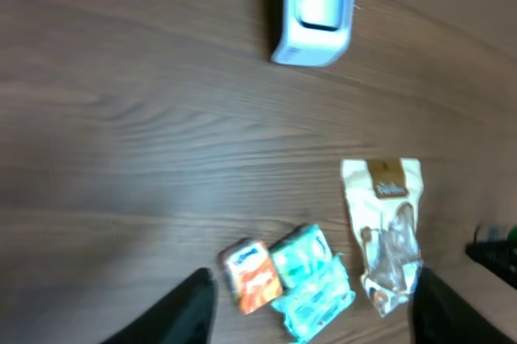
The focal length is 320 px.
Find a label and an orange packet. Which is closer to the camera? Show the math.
Label: pixel (387, 172), depth ≈ 50.0 cm
Orange packet: pixel (246, 261), depth ≈ 36.3 cm
Comparison: 36.3 < 50.0
Closer: orange packet
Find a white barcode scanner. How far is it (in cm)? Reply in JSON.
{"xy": [315, 25], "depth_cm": 38.5}
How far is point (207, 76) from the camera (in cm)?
38.4
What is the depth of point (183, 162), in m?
0.36
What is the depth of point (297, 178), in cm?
43.5
